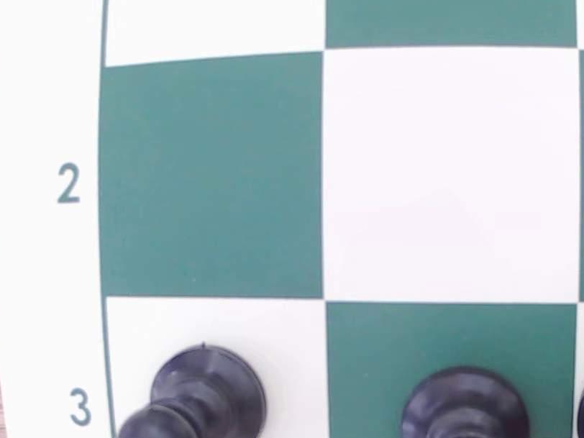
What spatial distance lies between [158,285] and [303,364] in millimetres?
27

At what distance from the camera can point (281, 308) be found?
136mm

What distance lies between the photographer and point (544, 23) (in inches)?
4.90

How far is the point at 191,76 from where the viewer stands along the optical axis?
138 millimetres

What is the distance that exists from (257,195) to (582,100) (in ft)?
0.167

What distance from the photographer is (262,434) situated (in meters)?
0.138

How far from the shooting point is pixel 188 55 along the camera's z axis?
0.451 feet

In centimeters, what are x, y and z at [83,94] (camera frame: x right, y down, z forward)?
(-3.6, -2.1, 14.2)

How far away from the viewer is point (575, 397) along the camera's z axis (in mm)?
127

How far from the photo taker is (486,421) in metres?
0.118

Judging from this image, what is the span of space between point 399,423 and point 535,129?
0.049 metres

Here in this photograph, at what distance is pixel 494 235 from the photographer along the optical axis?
12.8 centimetres

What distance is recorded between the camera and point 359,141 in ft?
0.433

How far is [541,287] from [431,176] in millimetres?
23

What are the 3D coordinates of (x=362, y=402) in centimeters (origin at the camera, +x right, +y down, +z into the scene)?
(1.1, 2.8, 13.4)

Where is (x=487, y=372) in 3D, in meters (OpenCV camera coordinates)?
(0.028, 0.022, 0.126)

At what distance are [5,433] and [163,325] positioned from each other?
0.135 feet

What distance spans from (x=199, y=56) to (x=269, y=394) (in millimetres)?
54
